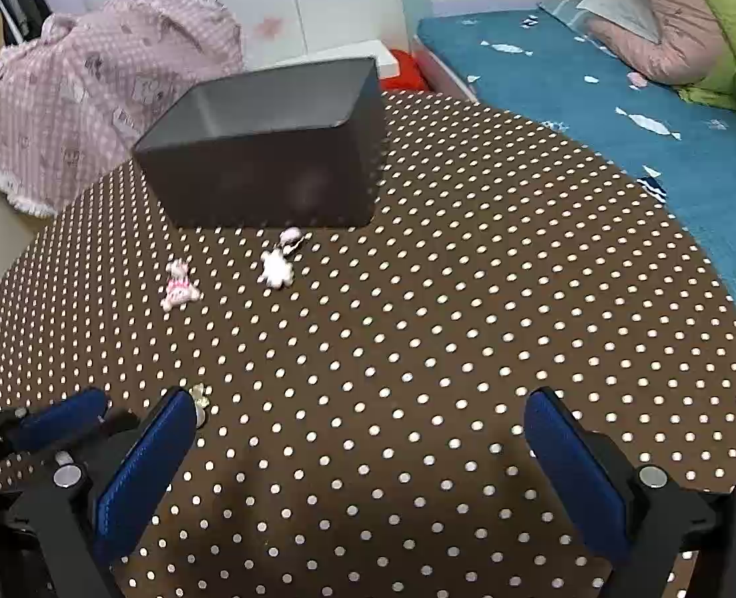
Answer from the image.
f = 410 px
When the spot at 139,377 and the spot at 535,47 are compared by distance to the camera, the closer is the spot at 139,377.
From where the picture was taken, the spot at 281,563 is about 133 millimeters away.
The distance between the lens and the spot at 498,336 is 180 millimeters.
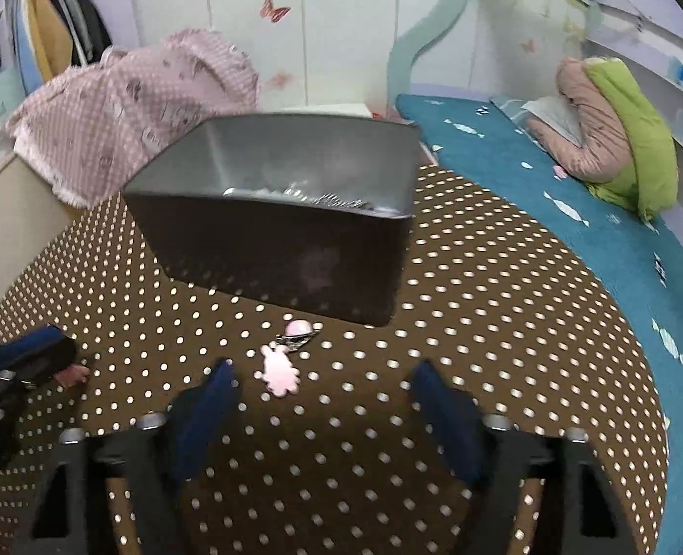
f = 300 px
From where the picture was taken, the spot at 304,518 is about 91 millimeters away.
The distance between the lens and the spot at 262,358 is 138 millimeters.
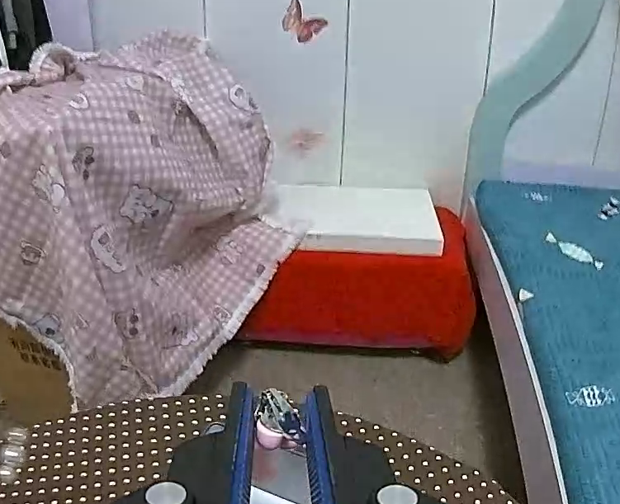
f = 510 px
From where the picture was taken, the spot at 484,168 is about 1446 millimeters away.
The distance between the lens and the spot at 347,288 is 1303 millimeters.
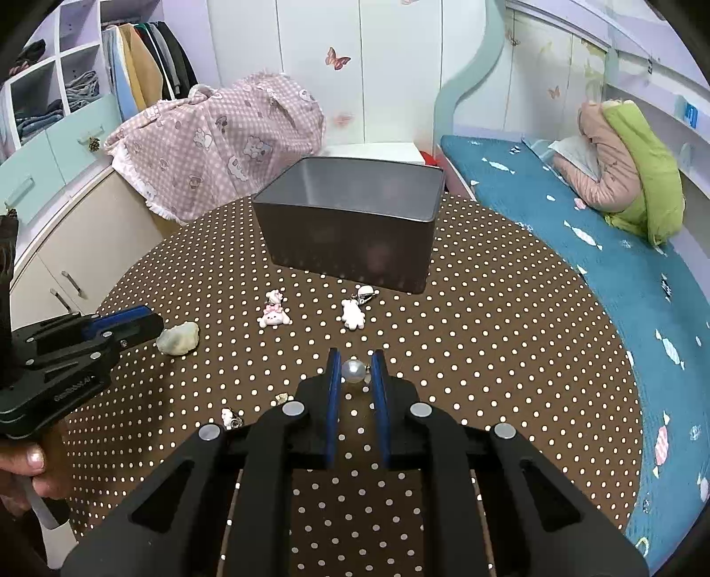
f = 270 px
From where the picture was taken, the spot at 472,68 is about 950 millimeters away.
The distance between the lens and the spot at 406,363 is 175 millimeters.
